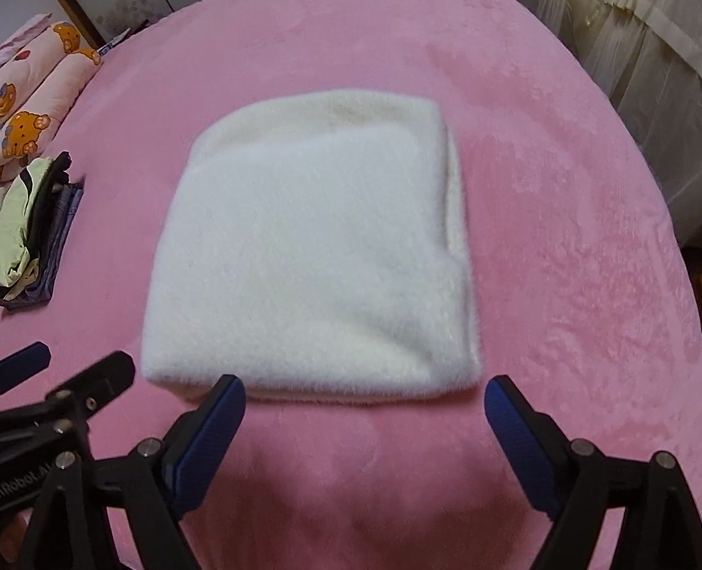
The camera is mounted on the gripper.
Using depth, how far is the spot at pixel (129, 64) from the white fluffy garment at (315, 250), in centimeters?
~118.1 cm
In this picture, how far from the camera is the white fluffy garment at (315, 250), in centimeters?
~24.7 cm
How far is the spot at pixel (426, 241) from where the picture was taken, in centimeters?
~22.7 cm
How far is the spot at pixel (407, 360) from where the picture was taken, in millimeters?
~207 mm
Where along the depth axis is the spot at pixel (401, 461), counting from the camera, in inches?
~8.7 in
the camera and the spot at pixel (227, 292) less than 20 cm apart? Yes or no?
no
